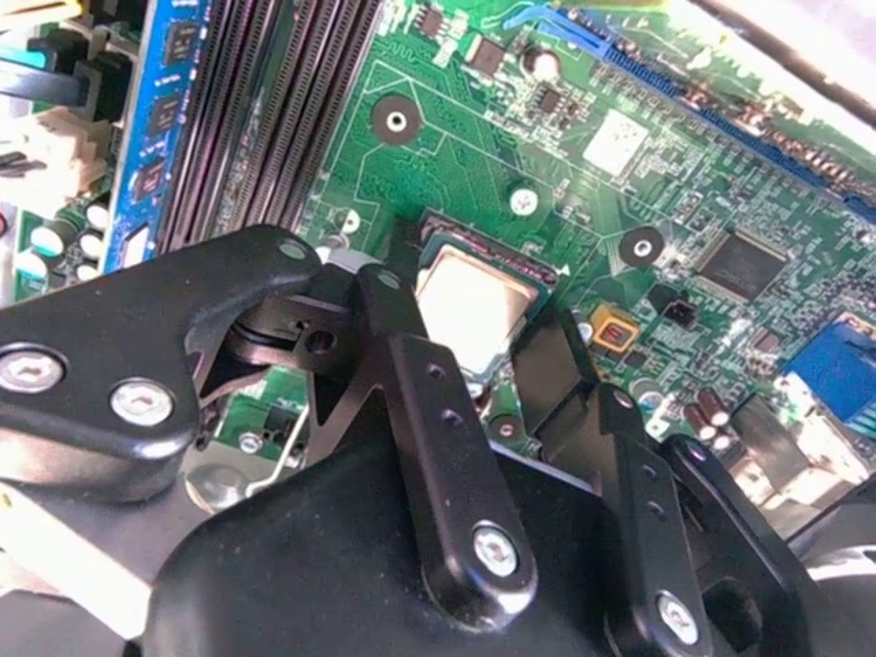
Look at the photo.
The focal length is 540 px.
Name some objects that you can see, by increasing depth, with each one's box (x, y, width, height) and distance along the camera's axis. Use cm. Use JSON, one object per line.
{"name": "blue RAM module", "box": [101, 0, 108, 272], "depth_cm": 10.0}
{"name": "green motherboard", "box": [297, 0, 579, 438], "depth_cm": 14.4}

